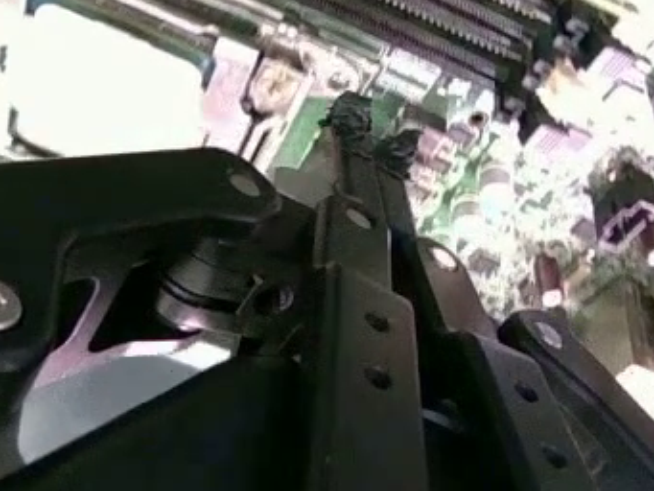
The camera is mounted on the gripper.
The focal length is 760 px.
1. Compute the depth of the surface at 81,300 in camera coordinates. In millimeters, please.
Approximately 95 mm.
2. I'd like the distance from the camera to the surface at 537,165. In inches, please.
The surface at 537,165 sits about 7.1 in away.
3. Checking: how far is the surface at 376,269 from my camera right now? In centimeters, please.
Roughly 11.0 cm.
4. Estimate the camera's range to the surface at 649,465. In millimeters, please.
The camera is 101 mm from the surface at 649,465.
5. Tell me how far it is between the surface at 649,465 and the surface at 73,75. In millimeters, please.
Best guess: 137 mm.
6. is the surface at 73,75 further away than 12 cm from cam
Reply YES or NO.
YES
